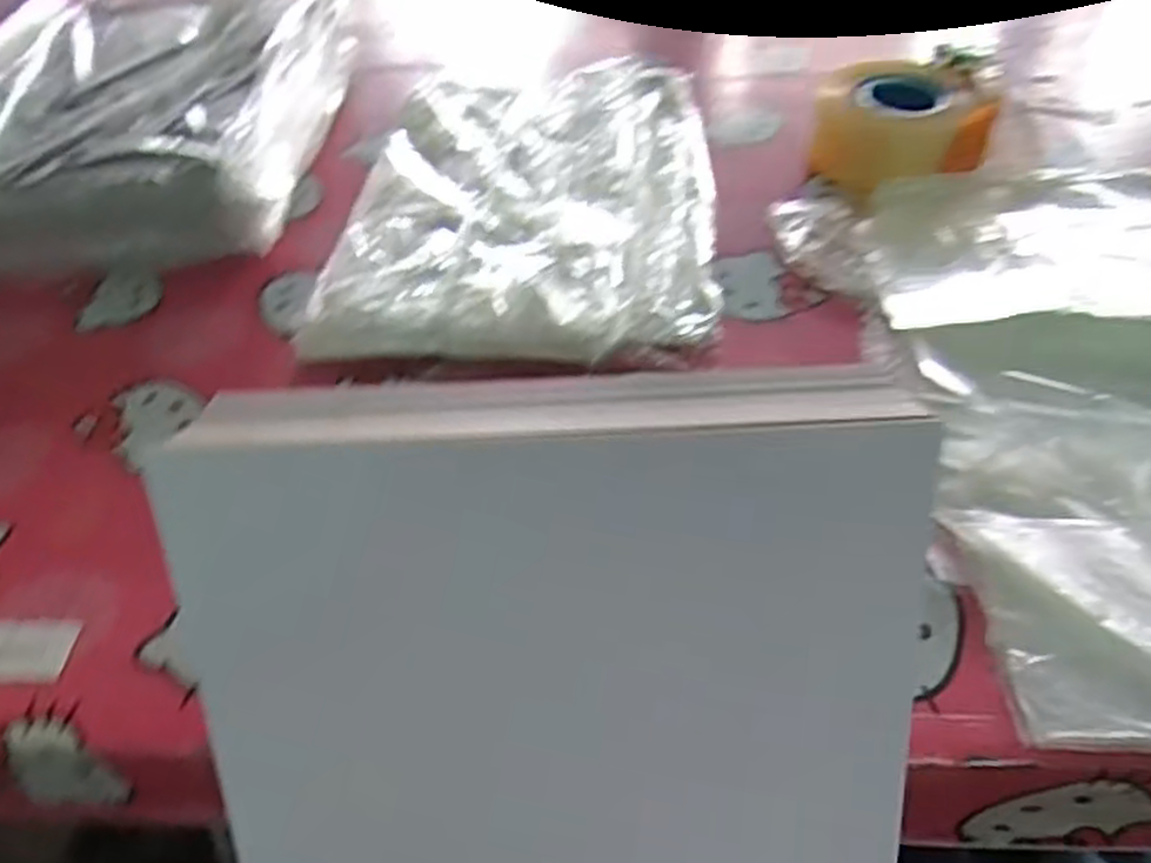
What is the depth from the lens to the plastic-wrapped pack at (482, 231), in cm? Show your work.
Edge pixels: (306, 300), (722, 300)
Actual size across the line of sight ≈ 31.5 cm
Apparent size = 722 - 306 = 416 px
Focal length ≈ 860 px
Distance from the camera = focal length * actual size / apparent size = 860 * 31.5 / 416 = 65.1 cm
